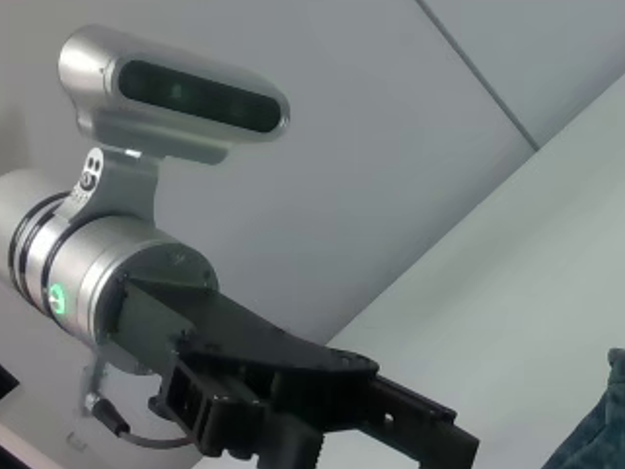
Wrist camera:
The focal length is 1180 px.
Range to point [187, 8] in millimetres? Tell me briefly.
Depth: 814 millimeters.
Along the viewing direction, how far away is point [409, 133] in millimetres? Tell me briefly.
Around 870 millimeters.
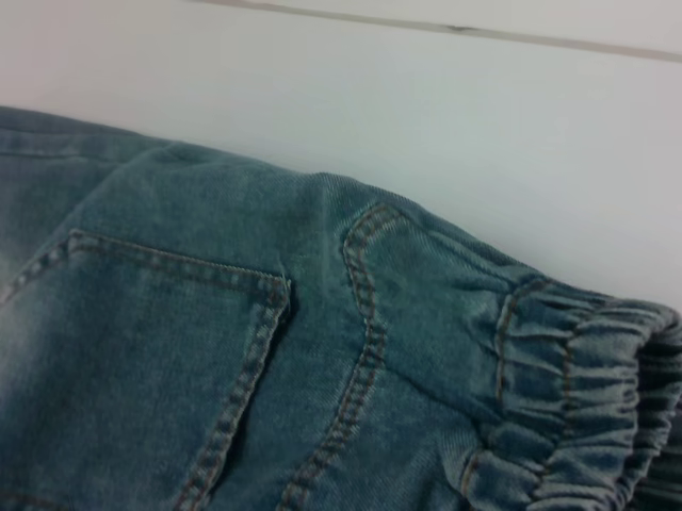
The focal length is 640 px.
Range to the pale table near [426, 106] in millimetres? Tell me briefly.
Depth: 306 millimeters.
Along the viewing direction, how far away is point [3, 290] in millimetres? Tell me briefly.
Around 296 millimeters.
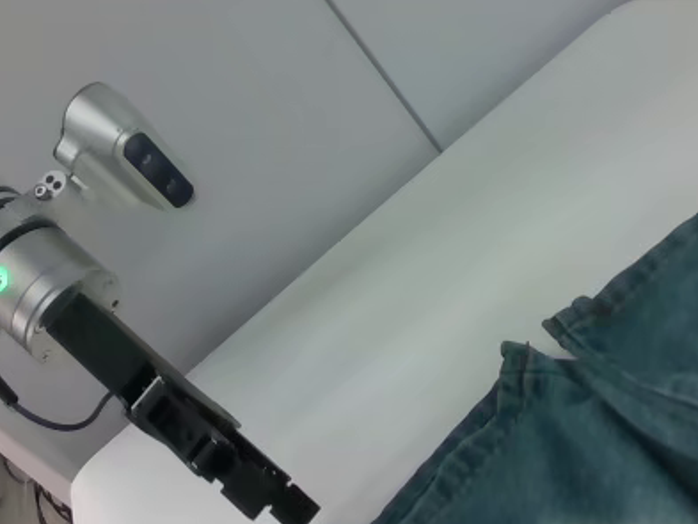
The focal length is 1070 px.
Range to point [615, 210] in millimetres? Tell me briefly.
Depth: 617 millimeters.
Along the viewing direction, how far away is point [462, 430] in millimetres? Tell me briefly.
Around 522 millimeters.
